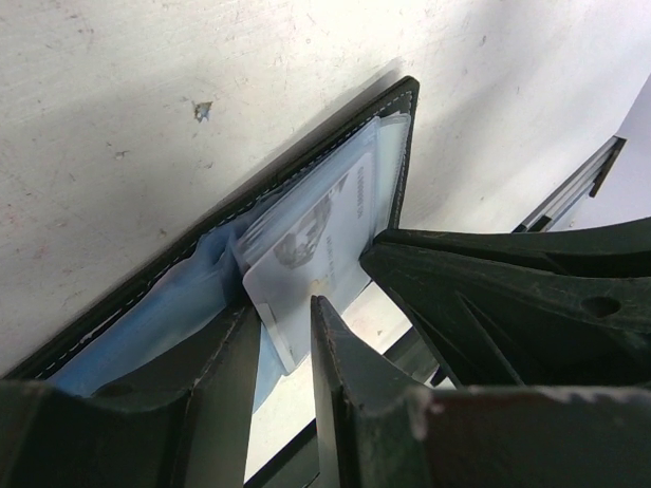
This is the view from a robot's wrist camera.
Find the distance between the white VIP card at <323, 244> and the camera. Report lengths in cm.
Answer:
Approximately 15.7 centimeters
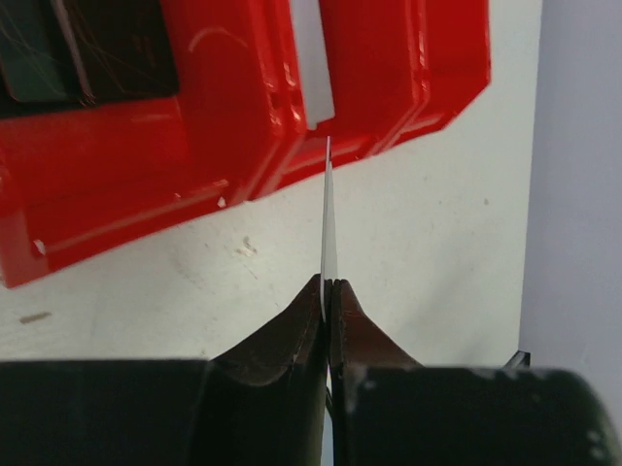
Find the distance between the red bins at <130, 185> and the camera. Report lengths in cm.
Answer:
Approximately 22.3 centimeters
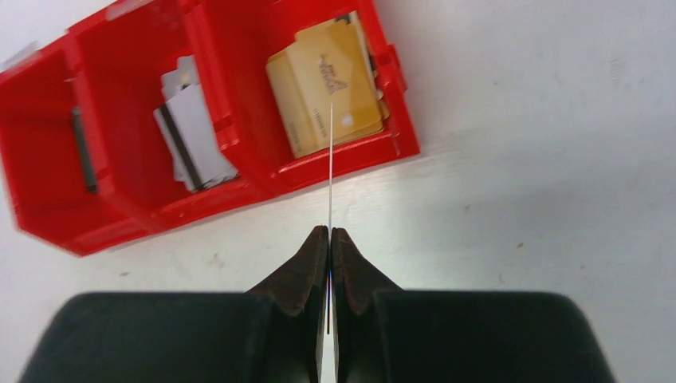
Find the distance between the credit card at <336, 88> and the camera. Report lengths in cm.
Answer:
Approximately 26.8 centimeters
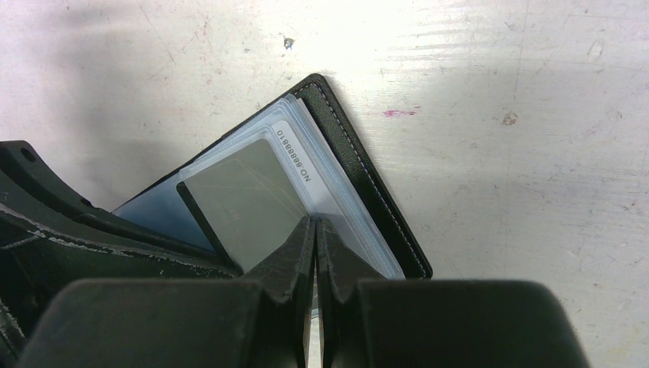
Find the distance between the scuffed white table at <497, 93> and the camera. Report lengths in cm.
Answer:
Approximately 12.3 centimeters
